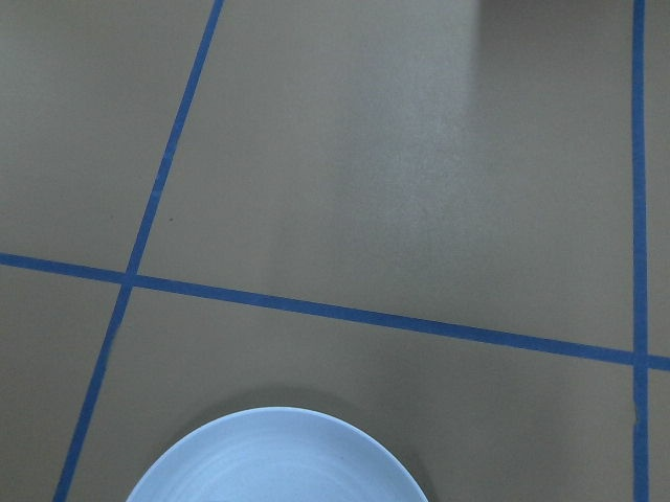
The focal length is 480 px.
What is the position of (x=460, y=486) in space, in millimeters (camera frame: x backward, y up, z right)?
(-339, -167, 87)

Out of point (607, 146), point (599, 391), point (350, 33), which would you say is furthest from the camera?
point (350, 33)

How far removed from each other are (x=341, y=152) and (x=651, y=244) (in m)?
0.26

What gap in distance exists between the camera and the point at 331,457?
341 mm

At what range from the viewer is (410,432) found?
0.35m

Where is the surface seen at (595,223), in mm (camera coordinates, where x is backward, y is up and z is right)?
(-388, 21, 208)

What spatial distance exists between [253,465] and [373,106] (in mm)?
312

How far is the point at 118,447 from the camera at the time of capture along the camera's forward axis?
14.30 inches

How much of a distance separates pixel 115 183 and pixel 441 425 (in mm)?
340

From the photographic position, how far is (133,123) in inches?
17.70

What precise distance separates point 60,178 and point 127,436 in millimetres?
237

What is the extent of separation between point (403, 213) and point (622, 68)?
0.787ft

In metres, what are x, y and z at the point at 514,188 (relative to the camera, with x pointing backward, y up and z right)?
(-0.402, 0.050, 0.148)

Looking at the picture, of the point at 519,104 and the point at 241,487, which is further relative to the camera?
the point at 519,104

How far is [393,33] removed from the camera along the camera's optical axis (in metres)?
0.46

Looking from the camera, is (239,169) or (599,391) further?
(239,169)

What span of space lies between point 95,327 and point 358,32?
0.35m

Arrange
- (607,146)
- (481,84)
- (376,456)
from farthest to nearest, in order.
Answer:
(481,84) → (607,146) → (376,456)

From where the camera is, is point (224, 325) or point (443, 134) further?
point (443, 134)

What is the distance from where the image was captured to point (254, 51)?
465 millimetres

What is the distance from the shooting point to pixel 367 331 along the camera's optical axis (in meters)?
0.38

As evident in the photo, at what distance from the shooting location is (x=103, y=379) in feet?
1.24

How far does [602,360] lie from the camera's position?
1.171 ft
